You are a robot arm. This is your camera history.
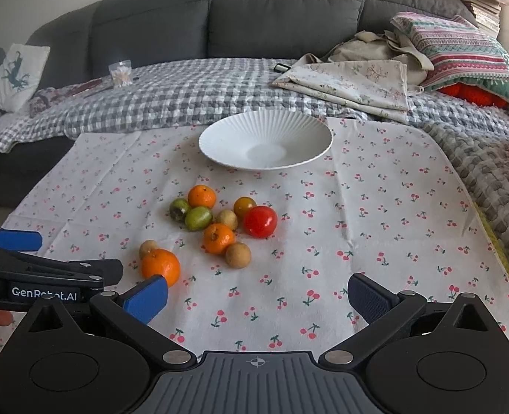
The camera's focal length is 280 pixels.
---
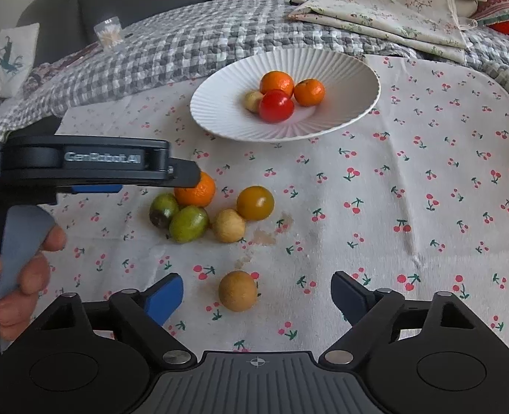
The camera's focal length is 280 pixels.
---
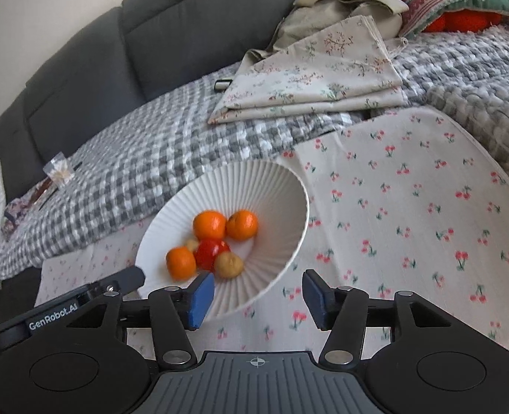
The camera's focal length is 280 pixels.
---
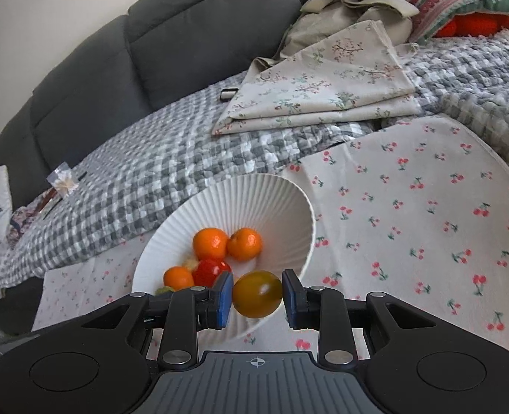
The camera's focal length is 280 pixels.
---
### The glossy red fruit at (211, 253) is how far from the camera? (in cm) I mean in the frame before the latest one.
Approximately 28.0 centimetres.

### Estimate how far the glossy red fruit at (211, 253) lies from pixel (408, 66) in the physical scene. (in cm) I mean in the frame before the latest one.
Approximately 39.9 centimetres.

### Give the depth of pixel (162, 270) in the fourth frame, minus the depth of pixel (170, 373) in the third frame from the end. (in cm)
25.7 centimetres.

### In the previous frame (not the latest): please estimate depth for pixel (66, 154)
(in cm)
Approximately 90.2 centimetres.

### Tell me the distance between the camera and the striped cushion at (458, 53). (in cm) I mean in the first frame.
Approximately 49.0 centimetres.

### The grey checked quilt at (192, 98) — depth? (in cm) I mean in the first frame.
Approximately 57.1 centimetres.

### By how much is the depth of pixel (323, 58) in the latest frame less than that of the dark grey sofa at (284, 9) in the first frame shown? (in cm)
38.6 centimetres.

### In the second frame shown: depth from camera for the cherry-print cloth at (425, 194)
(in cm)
Approximately 20.8 centimetres.

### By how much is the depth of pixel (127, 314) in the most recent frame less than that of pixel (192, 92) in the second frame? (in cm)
31.8 centimetres.

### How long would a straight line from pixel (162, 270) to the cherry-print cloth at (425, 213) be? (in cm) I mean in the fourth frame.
Approximately 28.8 centimetres.

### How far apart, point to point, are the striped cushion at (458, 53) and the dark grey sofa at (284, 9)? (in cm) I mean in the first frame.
Approximately 62.7 centimetres.

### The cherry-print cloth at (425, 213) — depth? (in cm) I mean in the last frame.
Approximately 22.4 centimetres.

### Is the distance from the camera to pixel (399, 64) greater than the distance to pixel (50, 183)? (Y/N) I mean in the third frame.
N.

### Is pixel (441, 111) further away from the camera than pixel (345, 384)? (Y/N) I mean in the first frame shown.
Y.

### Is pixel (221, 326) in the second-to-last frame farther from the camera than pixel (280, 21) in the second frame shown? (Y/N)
N.

